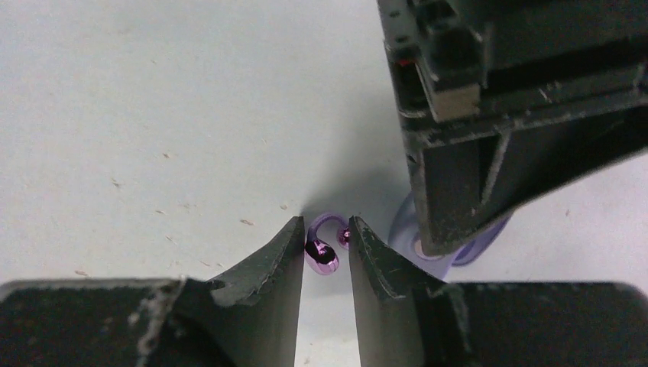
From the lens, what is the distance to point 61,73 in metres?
0.11

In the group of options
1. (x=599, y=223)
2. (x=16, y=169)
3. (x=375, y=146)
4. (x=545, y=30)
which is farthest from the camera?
(x=599, y=223)

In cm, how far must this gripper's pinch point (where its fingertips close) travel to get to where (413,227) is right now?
5.3

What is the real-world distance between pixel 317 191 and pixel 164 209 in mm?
64

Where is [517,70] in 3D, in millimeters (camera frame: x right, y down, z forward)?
(41, -25, 71)

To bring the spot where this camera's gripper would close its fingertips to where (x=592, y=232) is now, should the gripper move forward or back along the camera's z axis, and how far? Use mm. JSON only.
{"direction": "forward", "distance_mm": 111}

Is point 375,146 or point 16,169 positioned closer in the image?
point 16,169

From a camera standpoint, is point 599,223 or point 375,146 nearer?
point 375,146

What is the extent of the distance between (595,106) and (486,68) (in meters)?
0.03

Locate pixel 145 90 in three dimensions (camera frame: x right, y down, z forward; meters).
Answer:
(-0.065, -0.034, 0.116)

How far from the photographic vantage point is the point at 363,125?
6.12 inches

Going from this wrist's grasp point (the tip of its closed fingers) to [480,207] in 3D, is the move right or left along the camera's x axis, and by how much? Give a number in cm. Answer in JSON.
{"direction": "right", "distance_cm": 5.5}

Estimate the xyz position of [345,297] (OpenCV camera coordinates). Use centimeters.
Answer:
(1.0, 5.9, 17.2)

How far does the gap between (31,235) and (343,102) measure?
0.13 metres

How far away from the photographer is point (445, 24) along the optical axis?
6.5cm

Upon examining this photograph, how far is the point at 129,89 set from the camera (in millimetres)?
114

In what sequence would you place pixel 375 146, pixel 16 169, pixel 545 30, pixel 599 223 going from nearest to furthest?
pixel 545 30, pixel 16 169, pixel 375 146, pixel 599 223

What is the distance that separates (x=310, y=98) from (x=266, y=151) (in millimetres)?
30

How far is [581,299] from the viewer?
0.03 m

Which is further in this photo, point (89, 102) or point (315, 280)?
point (315, 280)

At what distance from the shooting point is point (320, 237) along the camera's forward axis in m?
0.16

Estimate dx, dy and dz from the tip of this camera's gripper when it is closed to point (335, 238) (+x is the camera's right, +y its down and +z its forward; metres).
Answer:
(0.005, 0.009, 0.012)

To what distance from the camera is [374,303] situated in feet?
0.22

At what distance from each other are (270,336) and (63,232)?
0.10m

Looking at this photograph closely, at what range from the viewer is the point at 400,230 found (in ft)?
0.57

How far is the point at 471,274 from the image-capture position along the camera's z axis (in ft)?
0.69
